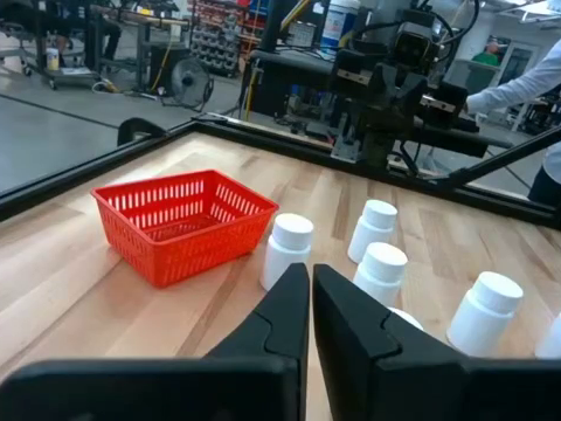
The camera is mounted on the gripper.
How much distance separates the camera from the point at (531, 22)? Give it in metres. Estimated at 3.304 metres.
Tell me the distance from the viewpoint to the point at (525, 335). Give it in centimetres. 43.2 centimetres.
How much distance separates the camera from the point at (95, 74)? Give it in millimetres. It's 3329 millimetres away.
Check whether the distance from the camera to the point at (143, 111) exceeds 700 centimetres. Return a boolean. False
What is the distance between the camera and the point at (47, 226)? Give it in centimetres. Roughly 41.7 centimetres.
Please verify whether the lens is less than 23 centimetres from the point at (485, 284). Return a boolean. False
